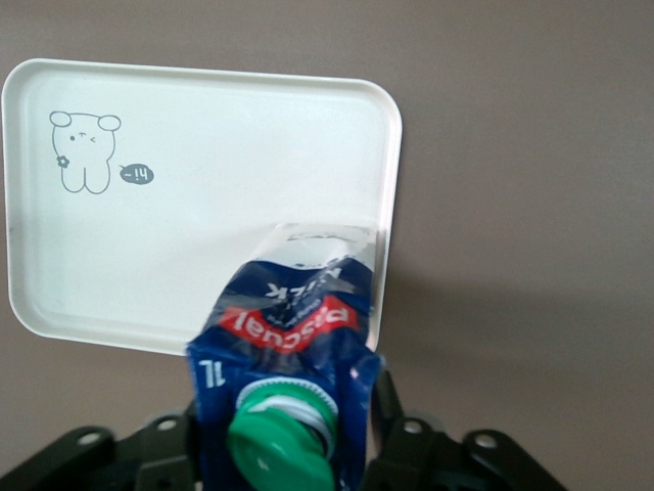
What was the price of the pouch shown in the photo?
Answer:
The photo cannot tell.
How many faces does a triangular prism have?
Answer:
It has five faces.
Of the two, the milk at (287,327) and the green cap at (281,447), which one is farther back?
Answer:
milk
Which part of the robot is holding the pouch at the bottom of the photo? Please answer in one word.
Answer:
Gripper
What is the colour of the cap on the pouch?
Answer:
It is green.
